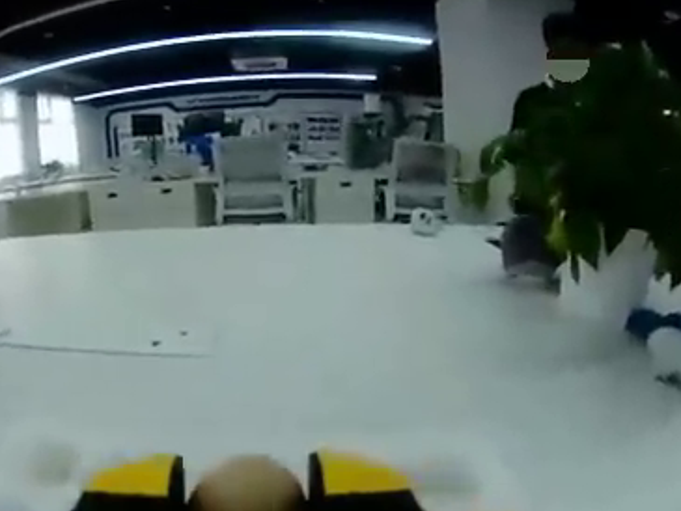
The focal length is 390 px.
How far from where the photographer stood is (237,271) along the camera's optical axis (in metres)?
0.574

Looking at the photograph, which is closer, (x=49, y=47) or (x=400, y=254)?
(x=400, y=254)

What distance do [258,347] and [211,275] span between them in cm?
23.3

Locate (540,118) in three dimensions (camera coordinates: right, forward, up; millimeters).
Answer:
(267, 440, 174)

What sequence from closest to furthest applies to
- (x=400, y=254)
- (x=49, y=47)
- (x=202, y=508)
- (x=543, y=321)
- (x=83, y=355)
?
(x=202, y=508)
(x=83, y=355)
(x=543, y=321)
(x=400, y=254)
(x=49, y=47)

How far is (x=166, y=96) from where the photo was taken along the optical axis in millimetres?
5425

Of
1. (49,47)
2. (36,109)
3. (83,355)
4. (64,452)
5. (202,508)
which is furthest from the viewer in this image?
(36,109)

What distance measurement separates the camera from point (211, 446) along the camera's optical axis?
0.737ft

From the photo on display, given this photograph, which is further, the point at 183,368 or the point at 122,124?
the point at 122,124

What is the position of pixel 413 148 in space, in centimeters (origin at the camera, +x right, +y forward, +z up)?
(51.2, 255.7, 71.4)

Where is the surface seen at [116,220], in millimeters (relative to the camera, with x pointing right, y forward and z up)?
(-1472, 2293, 247)

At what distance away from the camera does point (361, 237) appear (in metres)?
0.800

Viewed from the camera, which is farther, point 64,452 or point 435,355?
point 435,355

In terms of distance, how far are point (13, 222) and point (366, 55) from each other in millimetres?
5396

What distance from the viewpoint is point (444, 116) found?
3572 mm

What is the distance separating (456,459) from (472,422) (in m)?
0.045

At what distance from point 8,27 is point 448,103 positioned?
14.890ft

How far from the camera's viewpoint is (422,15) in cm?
415.7

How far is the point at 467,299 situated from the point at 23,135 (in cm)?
669.3

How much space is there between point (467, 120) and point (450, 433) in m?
3.322

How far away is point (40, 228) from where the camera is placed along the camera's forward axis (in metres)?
2.497

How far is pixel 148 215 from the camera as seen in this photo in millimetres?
2322

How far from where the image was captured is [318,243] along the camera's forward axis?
745 millimetres
